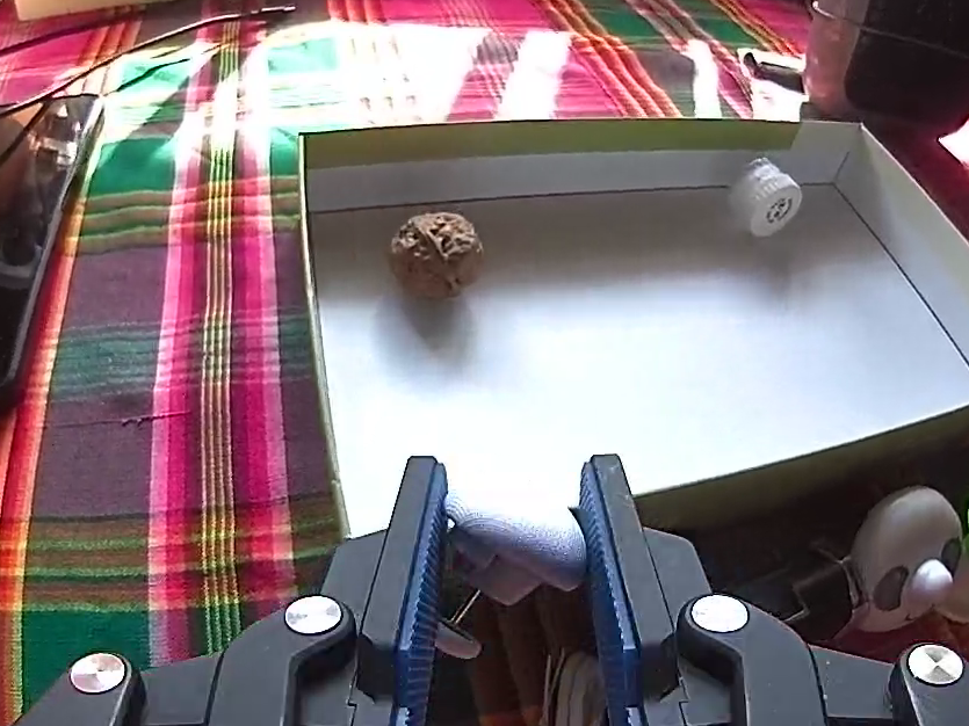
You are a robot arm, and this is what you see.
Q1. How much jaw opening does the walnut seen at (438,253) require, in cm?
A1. 2.9

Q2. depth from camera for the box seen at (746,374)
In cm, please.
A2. 22.6

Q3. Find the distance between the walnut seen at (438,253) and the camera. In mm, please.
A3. 213

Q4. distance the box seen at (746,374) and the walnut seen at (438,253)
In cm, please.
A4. 10.7

